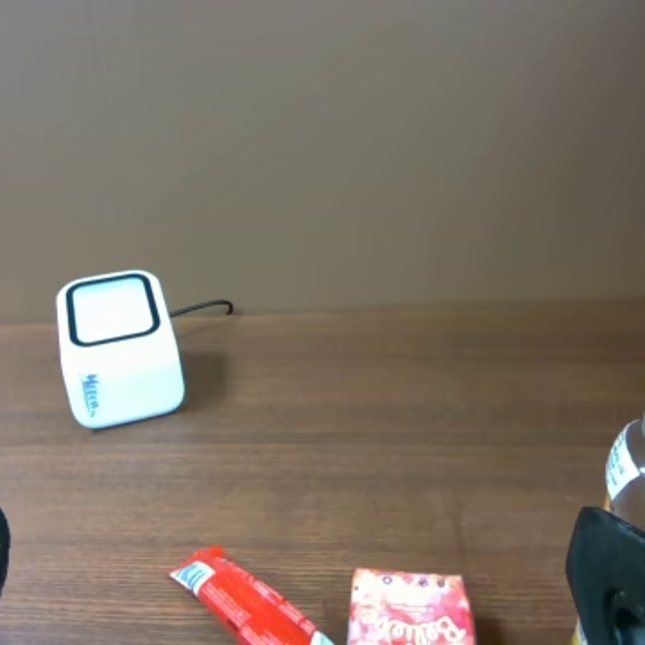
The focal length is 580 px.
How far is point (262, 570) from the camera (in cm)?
32.3
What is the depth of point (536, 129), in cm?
54.8
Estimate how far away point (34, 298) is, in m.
0.66
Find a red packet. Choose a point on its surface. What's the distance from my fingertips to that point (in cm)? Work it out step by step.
Where the fingertips would meet: at (286, 534), depth ≈ 9.5 cm
Red packet: at (407, 606), depth ≈ 26.6 cm
Ahead = object depth - fingertip depth = 26.6 - 9.5 = 17.1 cm
Right of the fingertips ≈ 5.5 cm
Down from the fingertips ≈ 9.7 cm
Distance = √(ahead² + right² + down²) = √(17.1² + 5.5² + 9.7²) = 20.4 cm
